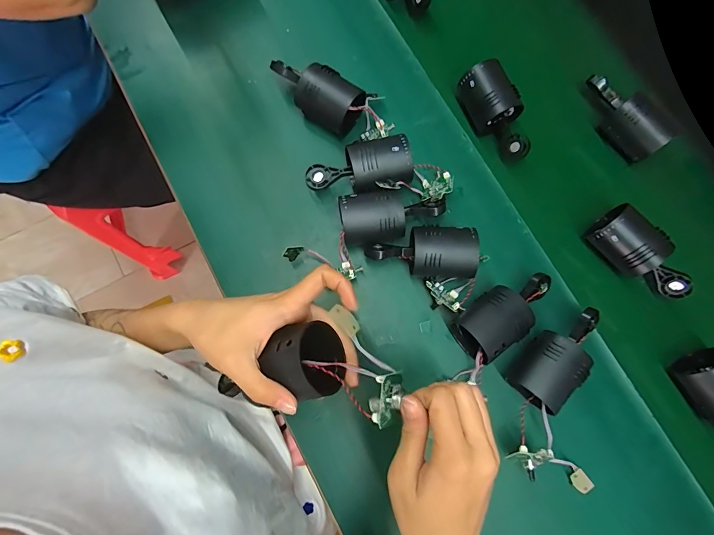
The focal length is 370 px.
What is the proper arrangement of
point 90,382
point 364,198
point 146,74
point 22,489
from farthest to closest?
point 146,74
point 364,198
point 90,382
point 22,489

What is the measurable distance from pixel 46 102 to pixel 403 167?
54.2cm

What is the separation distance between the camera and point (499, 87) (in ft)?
1.40

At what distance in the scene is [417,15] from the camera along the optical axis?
1.596ft

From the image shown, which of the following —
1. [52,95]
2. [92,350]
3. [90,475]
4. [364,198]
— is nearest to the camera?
[90,475]

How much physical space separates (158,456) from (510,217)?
0.41m

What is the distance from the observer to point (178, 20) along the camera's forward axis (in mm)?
465

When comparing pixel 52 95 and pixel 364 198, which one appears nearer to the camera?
pixel 364 198

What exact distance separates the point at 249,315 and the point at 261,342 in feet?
0.07

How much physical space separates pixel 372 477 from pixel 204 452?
21.5 centimetres

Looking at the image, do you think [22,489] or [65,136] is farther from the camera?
[65,136]

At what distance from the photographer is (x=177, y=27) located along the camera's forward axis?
0.47 metres

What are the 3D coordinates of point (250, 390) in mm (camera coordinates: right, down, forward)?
(-72, 83, 248)

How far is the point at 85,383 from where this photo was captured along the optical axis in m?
0.24

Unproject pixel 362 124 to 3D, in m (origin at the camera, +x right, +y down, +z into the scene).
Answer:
(0.007, -0.176, 0.450)

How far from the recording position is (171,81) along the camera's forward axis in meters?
0.47

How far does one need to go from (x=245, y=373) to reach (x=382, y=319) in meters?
0.19

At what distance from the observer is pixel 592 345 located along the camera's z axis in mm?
424

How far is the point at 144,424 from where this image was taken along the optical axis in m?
0.24

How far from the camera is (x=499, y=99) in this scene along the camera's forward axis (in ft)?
1.38

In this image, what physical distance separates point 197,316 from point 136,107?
1.154 feet

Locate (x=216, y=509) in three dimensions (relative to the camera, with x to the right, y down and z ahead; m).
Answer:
(-0.091, 0.156, 0.237)

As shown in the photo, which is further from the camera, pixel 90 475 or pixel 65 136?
pixel 65 136
